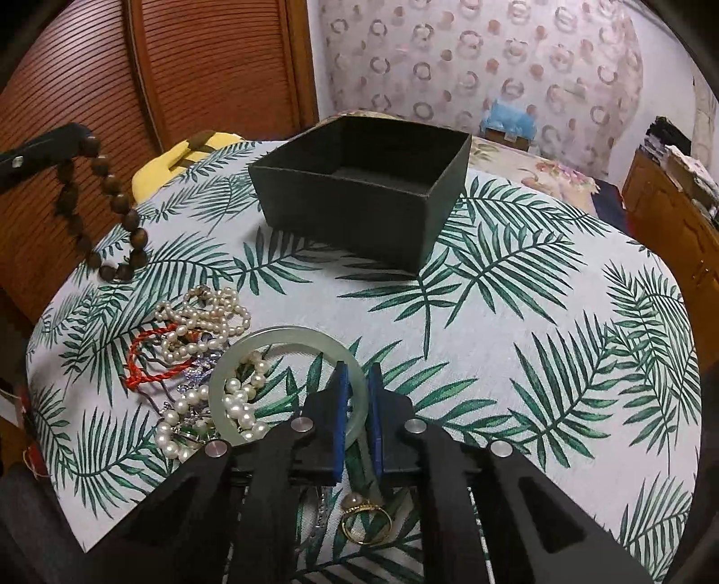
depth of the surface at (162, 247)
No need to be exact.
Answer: 22 centimeters.
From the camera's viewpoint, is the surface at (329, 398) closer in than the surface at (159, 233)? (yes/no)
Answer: yes
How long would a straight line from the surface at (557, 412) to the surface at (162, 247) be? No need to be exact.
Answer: They're about 33 centimeters apart.
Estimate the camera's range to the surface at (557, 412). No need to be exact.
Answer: 11 centimeters.
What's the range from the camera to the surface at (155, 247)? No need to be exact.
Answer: Maybe 22 centimeters.
